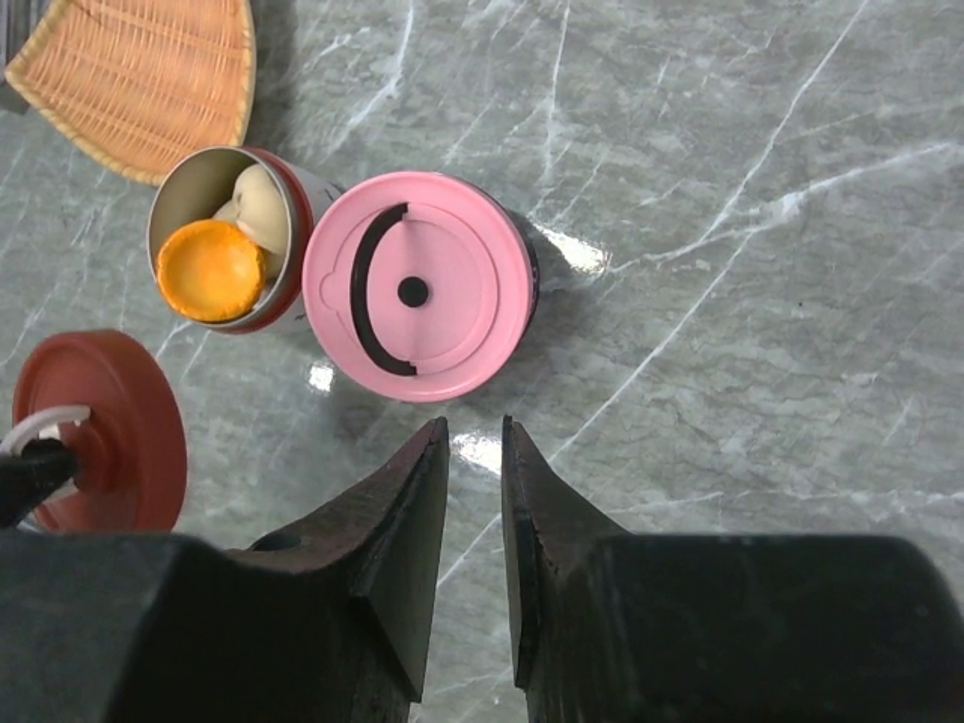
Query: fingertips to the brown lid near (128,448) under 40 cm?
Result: Yep
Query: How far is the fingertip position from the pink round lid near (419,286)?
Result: Roughly 17.4 cm
